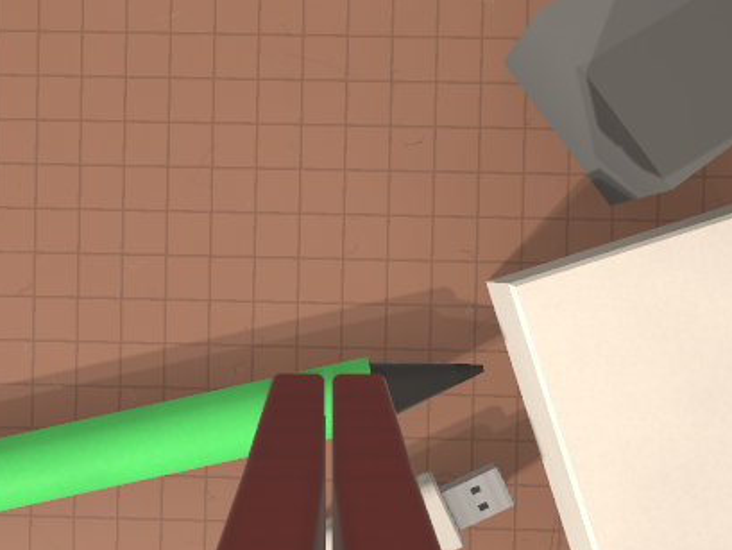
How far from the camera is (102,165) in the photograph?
0.167m

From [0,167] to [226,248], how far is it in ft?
0.162

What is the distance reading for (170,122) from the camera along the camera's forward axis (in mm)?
167

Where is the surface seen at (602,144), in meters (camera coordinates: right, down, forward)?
(0.042, -0.023, 0.150)

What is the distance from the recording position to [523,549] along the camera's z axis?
16.9 centimetres

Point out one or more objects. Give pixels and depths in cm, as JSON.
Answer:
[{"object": "box", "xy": [666, 409], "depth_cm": 14.3}, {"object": "block", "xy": [663, 58], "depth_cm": 13.6}, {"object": "marker", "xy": [113, 448], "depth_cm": 15.4}]

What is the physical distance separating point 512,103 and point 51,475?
11.6 cm

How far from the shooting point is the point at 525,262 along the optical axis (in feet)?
0.552

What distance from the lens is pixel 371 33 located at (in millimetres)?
168

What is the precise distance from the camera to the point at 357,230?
16.8 cm

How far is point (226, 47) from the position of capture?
0.549 feet

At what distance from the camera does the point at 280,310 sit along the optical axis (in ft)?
0.550

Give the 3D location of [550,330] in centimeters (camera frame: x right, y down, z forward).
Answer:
(3.2, 1.0, 14.2)
